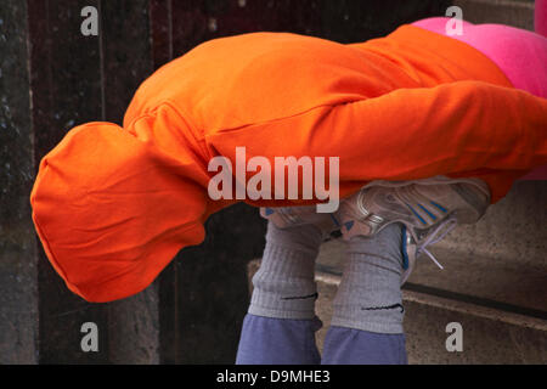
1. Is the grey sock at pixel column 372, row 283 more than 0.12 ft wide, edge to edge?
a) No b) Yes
b)
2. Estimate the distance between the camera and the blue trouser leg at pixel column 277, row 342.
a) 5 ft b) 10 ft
a)
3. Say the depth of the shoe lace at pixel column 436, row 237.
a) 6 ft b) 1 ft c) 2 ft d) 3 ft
a)
